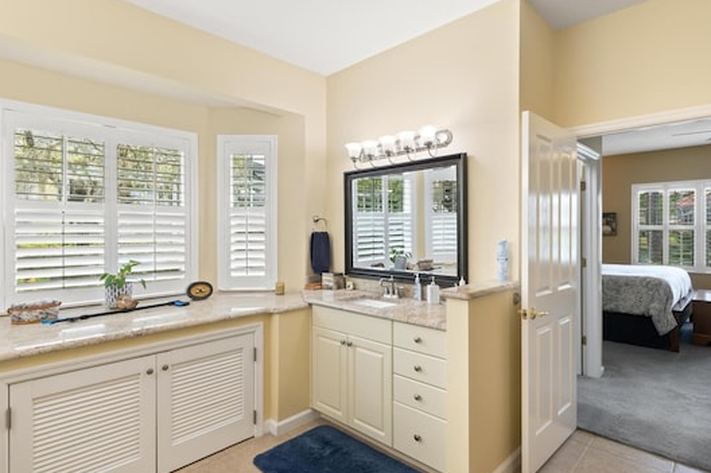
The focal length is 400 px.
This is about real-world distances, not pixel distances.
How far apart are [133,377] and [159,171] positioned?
5.39ft

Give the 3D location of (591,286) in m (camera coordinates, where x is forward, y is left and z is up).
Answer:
(3.68, -2.19, -0.46)

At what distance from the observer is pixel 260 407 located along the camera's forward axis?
2.82 meters

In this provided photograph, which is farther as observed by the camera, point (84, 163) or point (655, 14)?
point (84, 163)

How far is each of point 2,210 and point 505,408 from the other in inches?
129

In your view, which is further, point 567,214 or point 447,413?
point 567,214

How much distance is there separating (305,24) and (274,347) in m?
2.26

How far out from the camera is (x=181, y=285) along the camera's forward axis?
131 inches

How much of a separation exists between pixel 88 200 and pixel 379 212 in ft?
6.93

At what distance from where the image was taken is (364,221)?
3314 mm

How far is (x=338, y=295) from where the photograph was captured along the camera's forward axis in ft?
10.2

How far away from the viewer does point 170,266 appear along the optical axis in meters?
3.27

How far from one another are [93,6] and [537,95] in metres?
2.79

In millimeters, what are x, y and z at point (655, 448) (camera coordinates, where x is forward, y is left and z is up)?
(2558, -1922, -1353)

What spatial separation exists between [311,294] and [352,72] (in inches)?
75.1

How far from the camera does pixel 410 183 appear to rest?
118 inches

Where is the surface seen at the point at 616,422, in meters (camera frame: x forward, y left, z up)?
(2.90, -1.89, -1.35)

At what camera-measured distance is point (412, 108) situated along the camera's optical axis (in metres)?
2.99

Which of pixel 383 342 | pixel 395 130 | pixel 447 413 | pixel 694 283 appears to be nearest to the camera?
pixel 447 413

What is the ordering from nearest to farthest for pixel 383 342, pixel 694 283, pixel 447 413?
pixel 447 413
pixel 383 342
pixel 694 283

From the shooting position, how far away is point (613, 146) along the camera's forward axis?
20.3 feet

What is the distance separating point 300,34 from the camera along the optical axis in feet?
9.44
